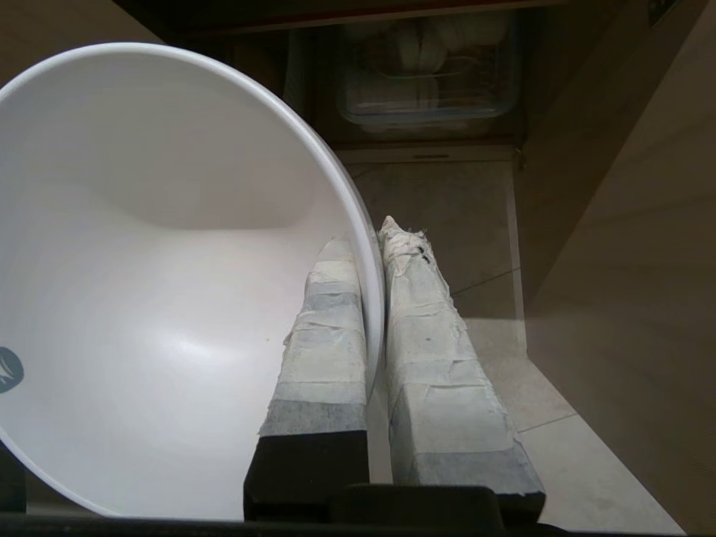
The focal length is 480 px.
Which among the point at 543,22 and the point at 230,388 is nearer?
the point at 230,388

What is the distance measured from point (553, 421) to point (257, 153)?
42.92 inches

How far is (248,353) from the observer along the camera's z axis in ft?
0.559

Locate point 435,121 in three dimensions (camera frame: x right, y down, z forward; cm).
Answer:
(12.9, -24.8, 81.6)

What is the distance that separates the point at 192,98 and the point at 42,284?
7.6cm

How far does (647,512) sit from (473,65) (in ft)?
3.162

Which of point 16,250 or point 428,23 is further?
point 428,23

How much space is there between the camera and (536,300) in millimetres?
874

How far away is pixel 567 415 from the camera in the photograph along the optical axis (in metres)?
1.056

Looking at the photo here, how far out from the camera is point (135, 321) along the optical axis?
6.55 inches

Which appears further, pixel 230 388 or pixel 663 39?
pixel 663 39

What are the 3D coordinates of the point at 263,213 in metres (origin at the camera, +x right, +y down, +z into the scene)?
(-0.032, -0.018, 0.160)

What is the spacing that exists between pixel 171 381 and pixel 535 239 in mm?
772

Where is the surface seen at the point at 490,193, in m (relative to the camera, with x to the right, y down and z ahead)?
(0.287, -0.164, 1.068)

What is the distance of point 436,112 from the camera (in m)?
0.804

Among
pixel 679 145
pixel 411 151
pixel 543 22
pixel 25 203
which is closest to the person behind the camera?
pixel 25 203

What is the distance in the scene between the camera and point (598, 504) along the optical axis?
3.435ft

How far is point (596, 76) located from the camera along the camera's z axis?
48.4 centimetres

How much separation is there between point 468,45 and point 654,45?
1.635 ft

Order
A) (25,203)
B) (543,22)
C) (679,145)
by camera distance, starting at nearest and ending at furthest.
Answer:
(25,203) → (679,145) → (543,22)

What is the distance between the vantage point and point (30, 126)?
125 millimetres

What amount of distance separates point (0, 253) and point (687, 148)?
1.255ft

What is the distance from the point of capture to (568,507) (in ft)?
3.488
